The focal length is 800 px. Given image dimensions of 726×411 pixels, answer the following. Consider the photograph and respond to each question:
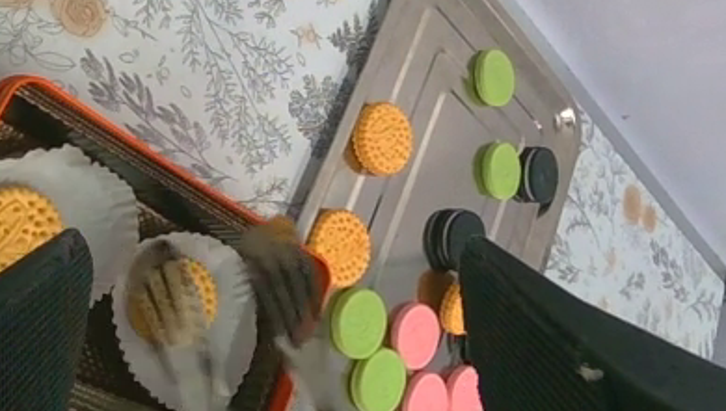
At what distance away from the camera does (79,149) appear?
13.94 inches

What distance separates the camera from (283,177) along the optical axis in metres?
0.483

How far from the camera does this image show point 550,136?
0.701 m

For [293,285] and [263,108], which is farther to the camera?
[263,108]

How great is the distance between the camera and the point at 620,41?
0.690 meters

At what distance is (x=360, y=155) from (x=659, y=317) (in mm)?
480

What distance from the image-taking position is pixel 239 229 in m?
0.407

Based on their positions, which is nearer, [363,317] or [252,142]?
[252,142]

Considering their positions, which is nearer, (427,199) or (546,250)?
(427,199)

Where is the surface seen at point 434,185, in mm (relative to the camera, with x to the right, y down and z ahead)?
(50, -16, 591)

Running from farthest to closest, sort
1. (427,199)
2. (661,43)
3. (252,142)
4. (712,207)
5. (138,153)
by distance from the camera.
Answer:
(712,207) > (661,43) > (427,199) > (252,142) > (138,153)

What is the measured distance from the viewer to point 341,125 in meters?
0.509

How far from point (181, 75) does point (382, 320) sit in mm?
211

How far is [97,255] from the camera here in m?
0.374

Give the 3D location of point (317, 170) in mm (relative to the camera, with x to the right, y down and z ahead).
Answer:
(-30, -23, 503)

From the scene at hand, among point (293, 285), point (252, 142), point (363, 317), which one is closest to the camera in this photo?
point (293, 285)

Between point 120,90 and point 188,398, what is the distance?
161 mm

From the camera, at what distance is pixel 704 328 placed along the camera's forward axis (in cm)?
94.5

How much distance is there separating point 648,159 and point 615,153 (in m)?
0.073

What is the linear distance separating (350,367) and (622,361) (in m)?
0.441

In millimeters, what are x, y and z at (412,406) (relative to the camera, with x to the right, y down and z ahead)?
(32, 136, 561)

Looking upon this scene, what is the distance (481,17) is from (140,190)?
1.126 ft

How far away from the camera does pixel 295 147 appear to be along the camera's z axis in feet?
1.606
